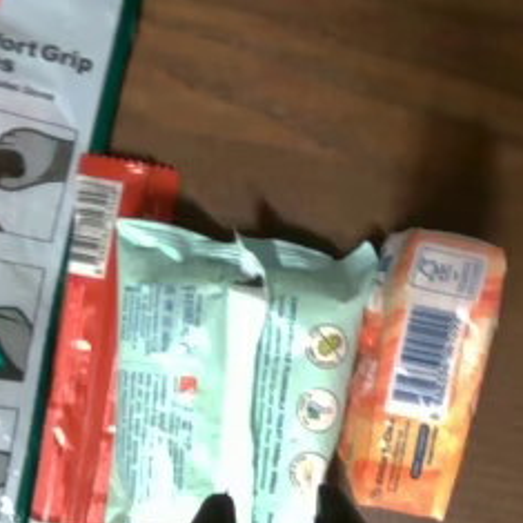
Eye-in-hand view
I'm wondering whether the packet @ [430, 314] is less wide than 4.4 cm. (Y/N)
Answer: Y
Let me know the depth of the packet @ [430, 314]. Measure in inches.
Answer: Around 7.3 in
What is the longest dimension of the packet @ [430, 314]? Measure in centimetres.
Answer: Around 7.3 cm
